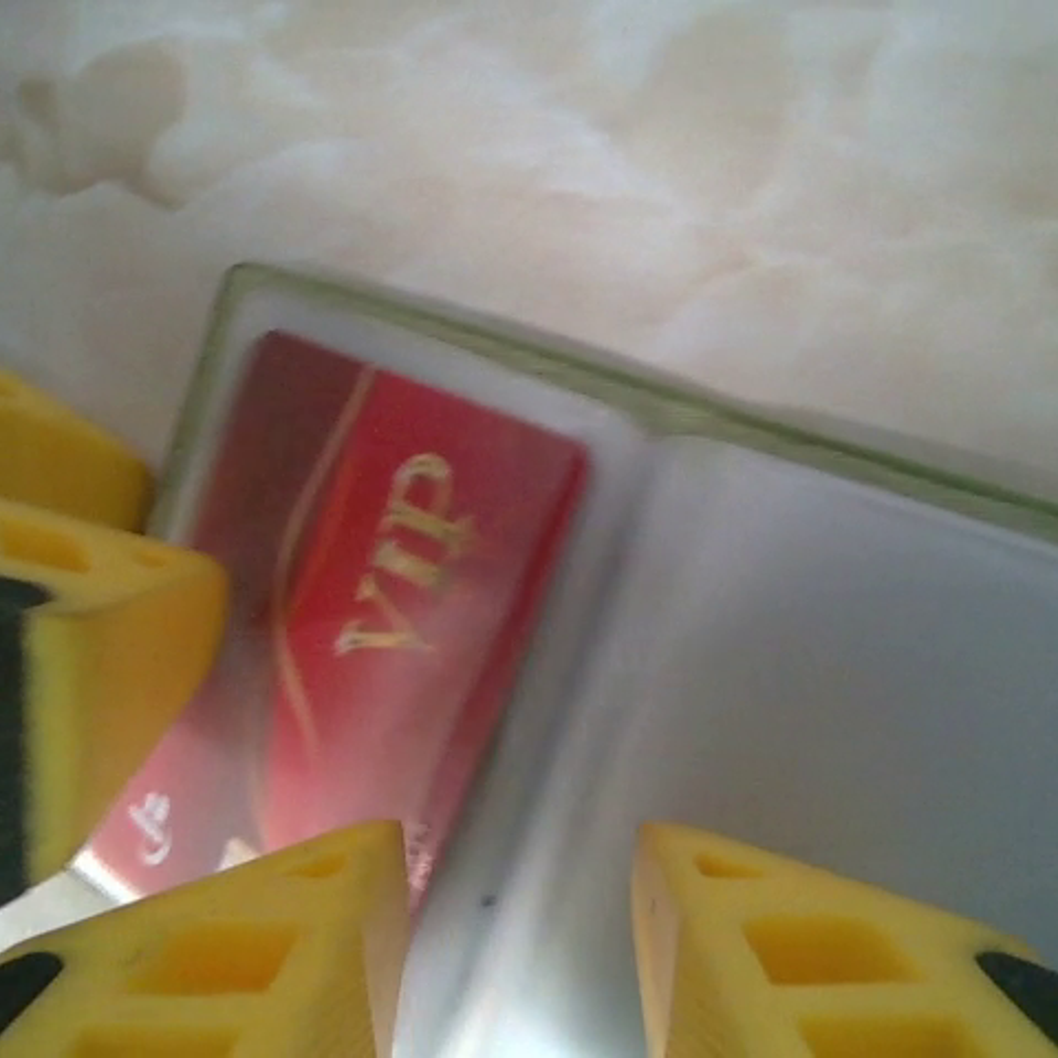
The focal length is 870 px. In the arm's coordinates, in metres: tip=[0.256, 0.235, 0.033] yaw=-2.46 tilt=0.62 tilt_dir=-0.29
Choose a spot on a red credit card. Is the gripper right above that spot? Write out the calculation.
Red credit card: at (386, 516)
Spot straight below the gripper: (574, 823)
Gap right in the picture ≈ -0.024 m
Gap up in the picture ≈ 0.039 m
Picture right, in the arm's axes = (cos(yaw), sin(yaw)) = (cos(-2.46), sin(-2.46)) = (-0.777, -0.630)
Picture up, in the arm's axes = (-sin(yaw), cos(yaw)) = (0.630, -0.777)
Move = gap right × picture right + gap up × picture up = -0.024 × (-0.777, -0.630) + 0.039 × (0.630, -0.777) = (0.043, -0.015) m
New position = tip + move = (0.256, 0.235) + (0.043, -0.015) = (0.299, 0.220) m
Distance to move = √(0.043² + (-0.015)²) = 0.046 m
Lined up (within 0.02 m)? 0.046 ≥ 0.02, so no
